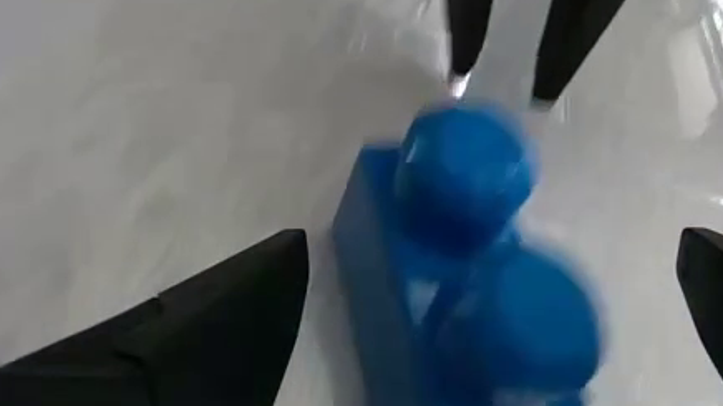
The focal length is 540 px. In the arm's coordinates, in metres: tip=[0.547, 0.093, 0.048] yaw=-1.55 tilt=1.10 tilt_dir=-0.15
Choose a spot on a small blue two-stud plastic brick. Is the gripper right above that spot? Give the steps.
Small blue two-stud plastic brick: pixel (475, 317)
Spot straight below the gripper: (488, 258)
Gap right in the picture ≈ -0.008 m
Gap up in the picture ≈ -0.019 m
Picture right, in the arm's axes = (cos(yaw), sin(yaw)) = (cos(-1.55), sin(-1.55)) = (0.021, -1.000)
Picture up, in the arm's axes = (-sin(yaw), cos(yaw)) = (1.000, 0.021)
Move = gap right * picture right + gap up * picture up = -0.008 * (0.021, -1.000) + (-0.019) * (1.000, 0.021) = (-0.019, 0.008) m
New position = tip + move = (0.547, 0.093) + (-0.019, 0.008) = (0.528, 0.101) m
Length of the move = sqrt((-0.019)^2 + 0.008^2) = 0.021 m
Lined up (within 0.02 m)? 0.021 >= 0.02, so no
